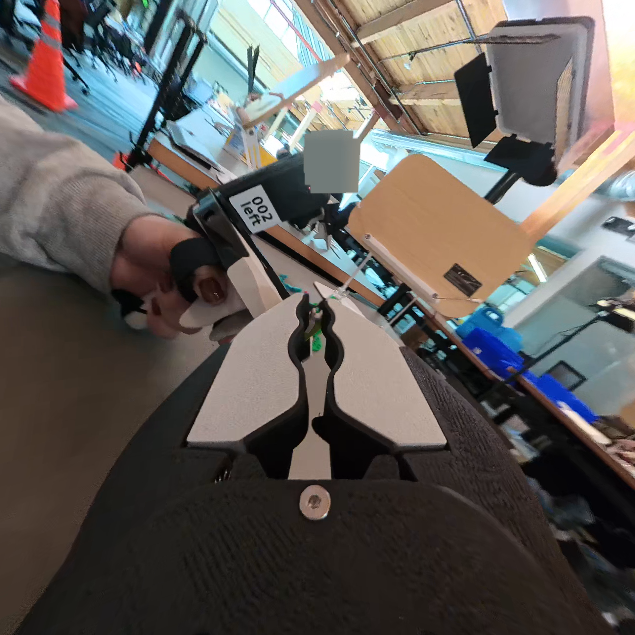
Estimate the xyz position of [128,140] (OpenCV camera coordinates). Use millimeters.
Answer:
(-1893, -1770, 2668)

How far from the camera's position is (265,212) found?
232mm

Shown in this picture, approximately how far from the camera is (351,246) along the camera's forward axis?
333.1 centimetres

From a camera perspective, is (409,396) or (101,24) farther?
(101,24)

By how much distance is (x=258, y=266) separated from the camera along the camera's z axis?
14.4 cm

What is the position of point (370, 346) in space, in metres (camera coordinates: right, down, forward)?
(0.019, 0.010, 0.094)

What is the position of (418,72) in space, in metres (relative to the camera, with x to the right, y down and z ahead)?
(1.766, -4.295, 4.672)

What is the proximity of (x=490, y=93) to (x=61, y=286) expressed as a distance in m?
0.97

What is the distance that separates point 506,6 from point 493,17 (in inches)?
77.41

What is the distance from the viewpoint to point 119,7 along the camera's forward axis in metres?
3.98

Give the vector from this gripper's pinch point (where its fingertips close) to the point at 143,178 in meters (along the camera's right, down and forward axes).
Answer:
(-0.296, -0.229, 0.310)

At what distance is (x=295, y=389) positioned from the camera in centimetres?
7.8

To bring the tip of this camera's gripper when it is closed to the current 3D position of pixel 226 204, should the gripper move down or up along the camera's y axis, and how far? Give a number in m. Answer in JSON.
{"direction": "up", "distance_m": 0.070}

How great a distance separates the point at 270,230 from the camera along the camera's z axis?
2.137ft

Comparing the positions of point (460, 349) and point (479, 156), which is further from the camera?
point (479, 156)

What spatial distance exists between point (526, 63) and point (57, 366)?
0.92 m

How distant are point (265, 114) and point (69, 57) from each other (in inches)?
187.92

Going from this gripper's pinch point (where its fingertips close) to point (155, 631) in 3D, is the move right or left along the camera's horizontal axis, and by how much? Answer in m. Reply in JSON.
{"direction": "left", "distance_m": 0.022}

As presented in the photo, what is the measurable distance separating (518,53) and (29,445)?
37.05 inches

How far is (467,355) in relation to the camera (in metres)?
1.67

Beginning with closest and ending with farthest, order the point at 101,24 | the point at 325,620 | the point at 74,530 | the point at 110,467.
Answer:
1. the point at 325,620
2. the point at 74,530
3. the point at 110,467
4. the point at 101,24

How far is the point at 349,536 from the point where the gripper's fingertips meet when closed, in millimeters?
109

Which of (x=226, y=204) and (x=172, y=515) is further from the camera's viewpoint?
(x=226, y=204)

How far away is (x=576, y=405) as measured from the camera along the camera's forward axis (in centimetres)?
150.3

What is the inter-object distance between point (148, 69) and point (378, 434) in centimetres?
729.4

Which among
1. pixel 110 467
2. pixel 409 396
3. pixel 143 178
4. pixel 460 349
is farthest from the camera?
pixel 460 349

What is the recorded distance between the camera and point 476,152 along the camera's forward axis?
402.4cm
